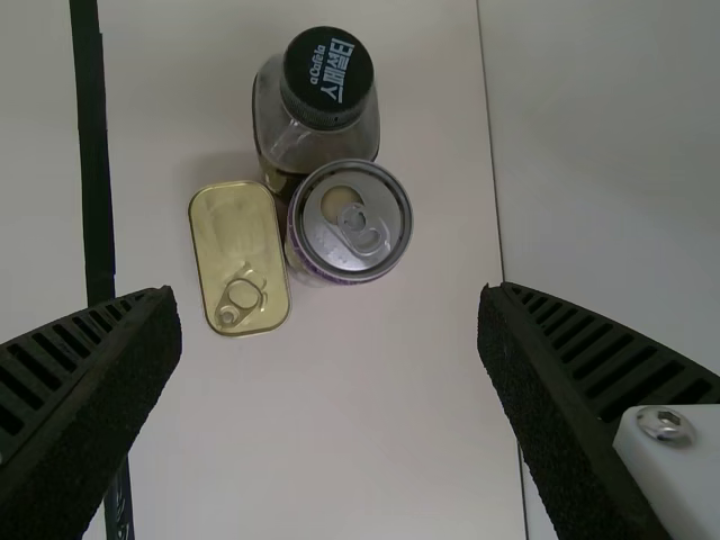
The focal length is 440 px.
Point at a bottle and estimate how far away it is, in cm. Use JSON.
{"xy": [316, 115], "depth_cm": 18.7}
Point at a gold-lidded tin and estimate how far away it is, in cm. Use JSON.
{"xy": [233, 218], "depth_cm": 28.5}
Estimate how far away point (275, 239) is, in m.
0.29
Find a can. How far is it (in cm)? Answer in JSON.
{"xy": [349, 235], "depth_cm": 19.6}
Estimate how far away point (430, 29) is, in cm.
37.1
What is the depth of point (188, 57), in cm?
33.2
